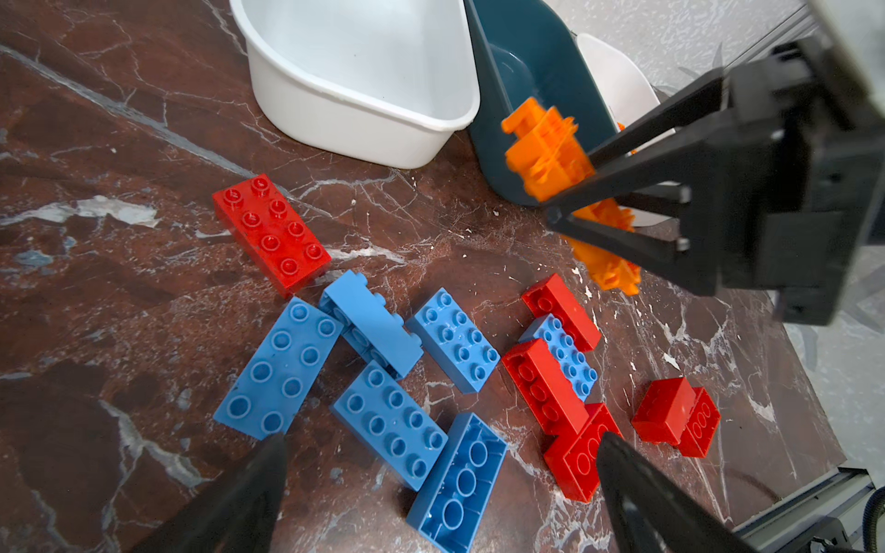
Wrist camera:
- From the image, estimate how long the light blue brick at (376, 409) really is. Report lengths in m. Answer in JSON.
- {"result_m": 0.063}
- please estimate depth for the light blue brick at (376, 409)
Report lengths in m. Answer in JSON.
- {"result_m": 0.172}
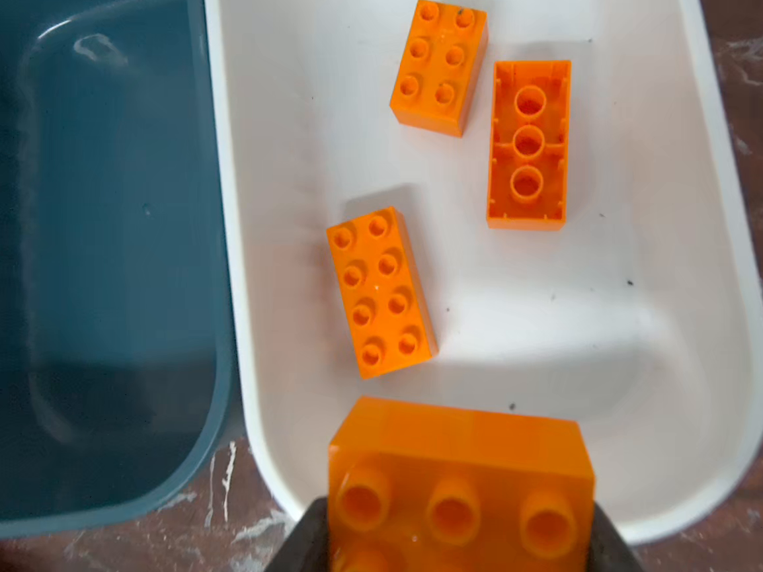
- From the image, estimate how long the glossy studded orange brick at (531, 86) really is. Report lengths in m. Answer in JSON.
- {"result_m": 0.065}
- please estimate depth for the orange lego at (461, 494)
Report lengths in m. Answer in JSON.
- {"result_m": 0.070}
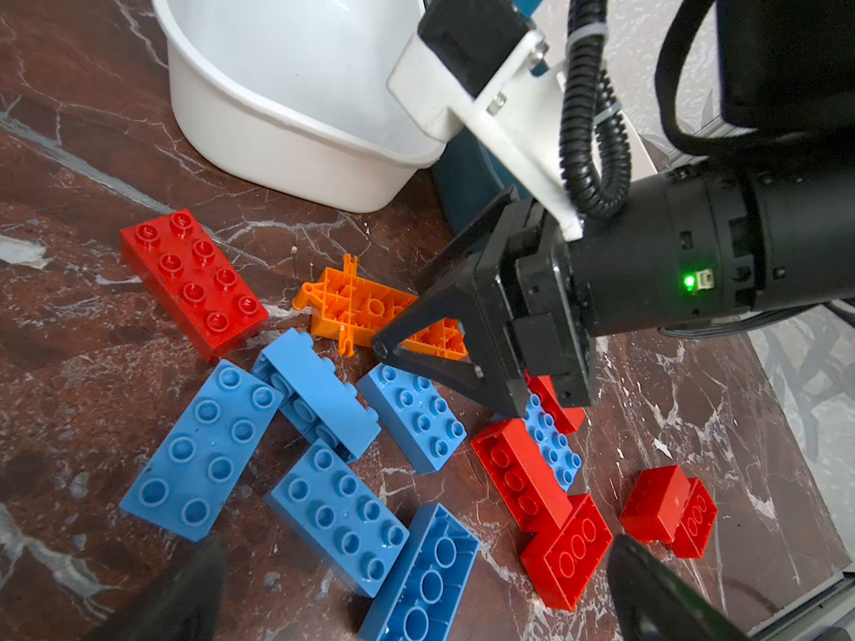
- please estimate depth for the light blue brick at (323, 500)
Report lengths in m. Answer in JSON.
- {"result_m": 0.173}
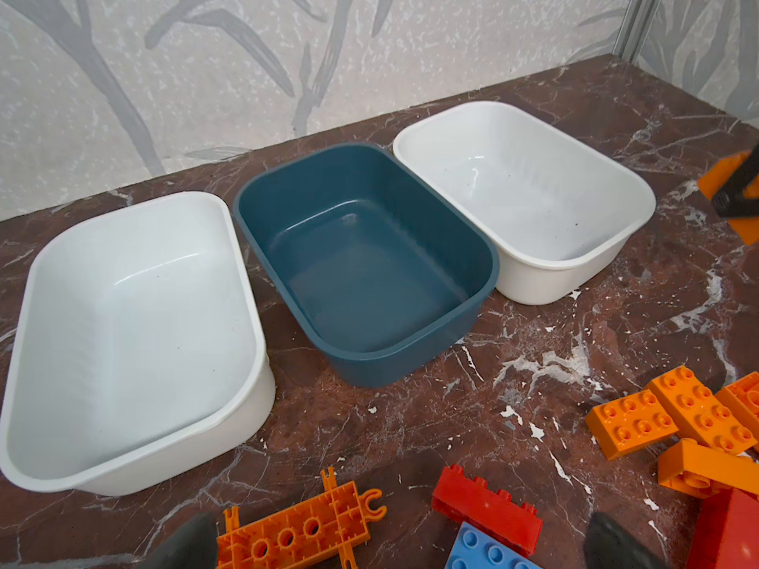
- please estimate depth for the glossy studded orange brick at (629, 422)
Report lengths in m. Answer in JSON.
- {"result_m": 0.263}
